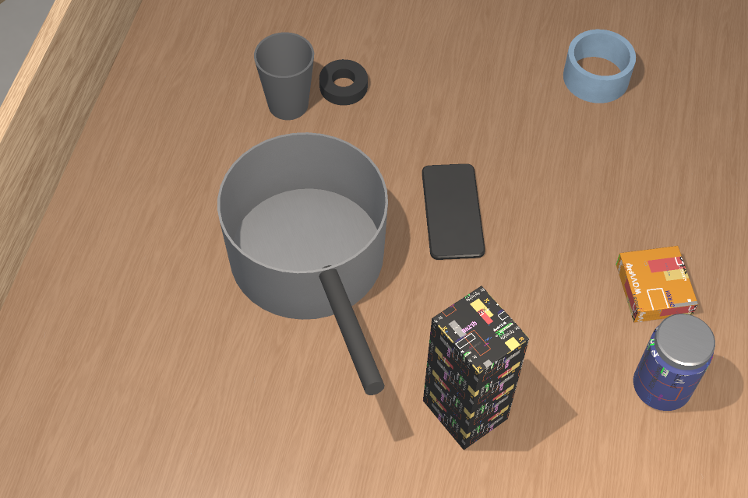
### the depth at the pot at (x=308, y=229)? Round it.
Approximately 5 ft.

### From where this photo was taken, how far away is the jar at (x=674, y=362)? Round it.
About 4 ft.

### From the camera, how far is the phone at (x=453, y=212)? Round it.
I'd say 5 ft.

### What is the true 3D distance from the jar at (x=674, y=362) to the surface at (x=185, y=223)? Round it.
It comes to 2 ft.

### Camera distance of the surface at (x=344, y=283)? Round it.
4 ft from the camera.

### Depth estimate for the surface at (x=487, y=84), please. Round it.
Looks like 5 ft.

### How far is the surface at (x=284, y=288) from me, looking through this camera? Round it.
4 ft or so.

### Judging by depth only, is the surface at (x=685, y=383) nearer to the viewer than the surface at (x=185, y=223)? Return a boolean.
True

